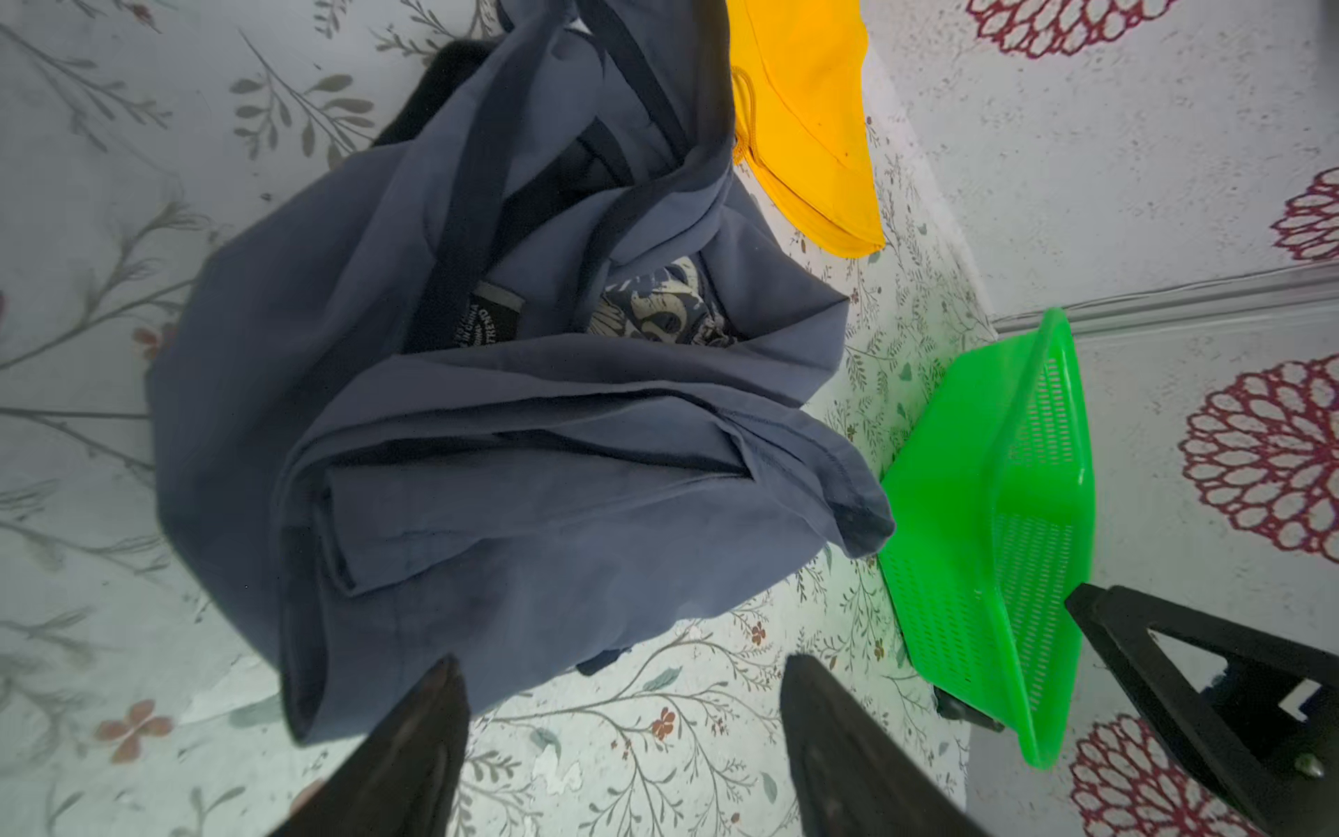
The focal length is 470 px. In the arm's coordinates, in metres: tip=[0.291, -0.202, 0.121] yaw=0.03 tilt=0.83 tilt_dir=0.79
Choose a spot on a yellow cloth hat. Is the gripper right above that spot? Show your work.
Yellow cloth hat: pixel (797, 42)
Spot straight below the gripper: (491, 603)
Gap right in the picture ≈ 0.223 m
Gap up in the picture ≈ 0.307 m
Picture right, in the arm's axes = (cos(yaw), sin(yaw)) = (cos(0.03), sin(0.03)) = (1.000, 0.030)
Picture up, in the arm's axes = (-sin(yaw), cos(yaw)) = (-0.030, 1.000)
Move = gap right × picture right + gap up × picture up = 0.223 × (1.000, 0.030) + 0.307 × (-0.030, 1.000) = (0.214, 0.314) m
Target = tip + move = (0.291, -0.202) + (0.214, 0.314) = (0.505, 0.112) m
Length of the move = √(0.214² + 0.314²) = 0.380 m
Lined up (within 0.02 m)? 0.380 ≥ 0.02, so no
